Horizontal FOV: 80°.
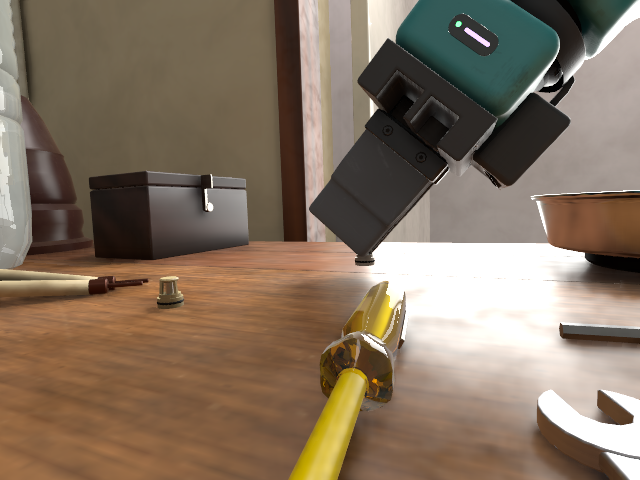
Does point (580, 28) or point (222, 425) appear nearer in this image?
point (222, 425)

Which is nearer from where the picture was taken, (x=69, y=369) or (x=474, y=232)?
(x=69, y=369)

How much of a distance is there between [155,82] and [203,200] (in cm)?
43.2

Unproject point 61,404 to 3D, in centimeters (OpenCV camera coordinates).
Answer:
(-5.4, 3.5, 8.1)

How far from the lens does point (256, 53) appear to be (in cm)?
58.9

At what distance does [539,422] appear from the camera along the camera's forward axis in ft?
0.21

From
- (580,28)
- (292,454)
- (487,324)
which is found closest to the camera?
(292,454)

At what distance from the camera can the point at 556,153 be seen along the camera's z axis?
2.20 m

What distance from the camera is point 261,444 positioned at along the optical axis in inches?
2.55

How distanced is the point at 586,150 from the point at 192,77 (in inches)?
89.54

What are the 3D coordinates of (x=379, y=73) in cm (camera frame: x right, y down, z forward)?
(2.3, -6.5, 15.0)

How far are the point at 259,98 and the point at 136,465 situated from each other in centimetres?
59.4

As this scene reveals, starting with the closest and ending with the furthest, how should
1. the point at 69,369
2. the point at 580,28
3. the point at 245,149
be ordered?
the point at 69,369
the point at 580,28
the point at 245,149

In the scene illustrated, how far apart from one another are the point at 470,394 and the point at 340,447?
40 millimetres

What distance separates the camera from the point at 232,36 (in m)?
0.60

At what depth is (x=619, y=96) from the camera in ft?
6.75

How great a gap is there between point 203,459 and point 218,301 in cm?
11.0

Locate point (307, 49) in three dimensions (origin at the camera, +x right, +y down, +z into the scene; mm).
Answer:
(-19, -282, 569)

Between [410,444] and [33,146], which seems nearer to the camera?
[410,444]

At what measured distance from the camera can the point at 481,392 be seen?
0.08 metres

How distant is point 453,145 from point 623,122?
2554 mm

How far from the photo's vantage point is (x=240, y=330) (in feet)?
0.41

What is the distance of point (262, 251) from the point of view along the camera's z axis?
0.36m
